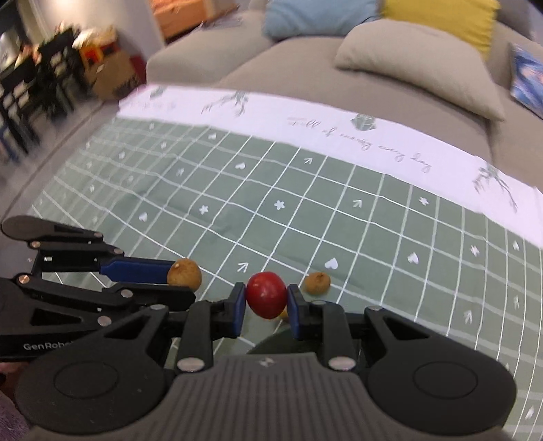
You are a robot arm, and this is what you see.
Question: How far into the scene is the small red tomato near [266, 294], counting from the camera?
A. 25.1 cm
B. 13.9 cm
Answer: B

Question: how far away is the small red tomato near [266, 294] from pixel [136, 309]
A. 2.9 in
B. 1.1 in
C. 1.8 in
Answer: A

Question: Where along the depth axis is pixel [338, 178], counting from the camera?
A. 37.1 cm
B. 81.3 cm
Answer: A

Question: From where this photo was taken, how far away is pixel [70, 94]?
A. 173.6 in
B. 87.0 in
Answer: B

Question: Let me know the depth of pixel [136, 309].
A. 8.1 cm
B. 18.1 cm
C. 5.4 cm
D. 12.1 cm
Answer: D

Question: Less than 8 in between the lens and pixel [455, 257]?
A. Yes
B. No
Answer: B

